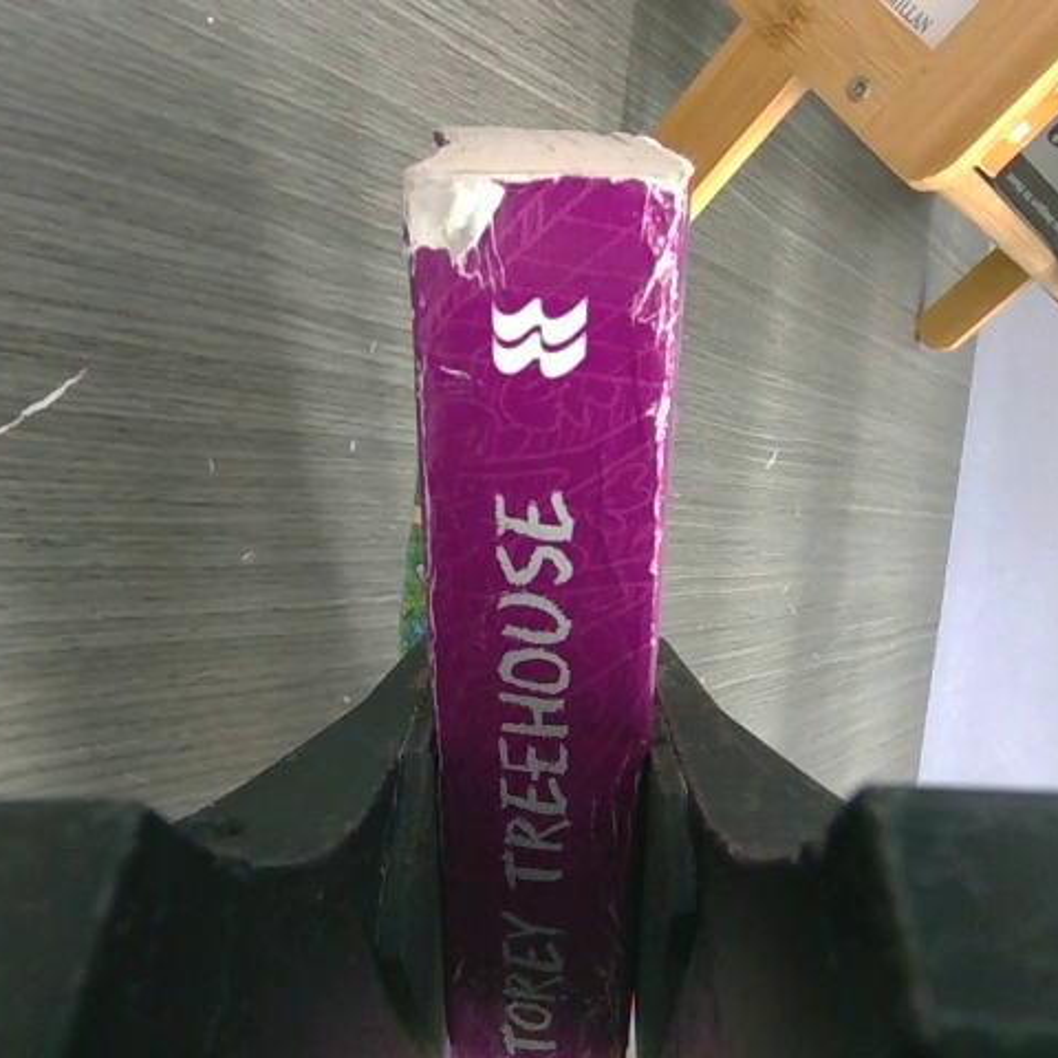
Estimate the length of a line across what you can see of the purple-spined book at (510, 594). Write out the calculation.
Real size ≈ 2.2 cm
Edges: (428, 594), (657, 594)
Apparent size = 657 - 428 = 229 px
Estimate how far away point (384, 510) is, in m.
0.269
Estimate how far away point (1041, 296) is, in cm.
71.0
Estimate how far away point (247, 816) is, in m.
0.076
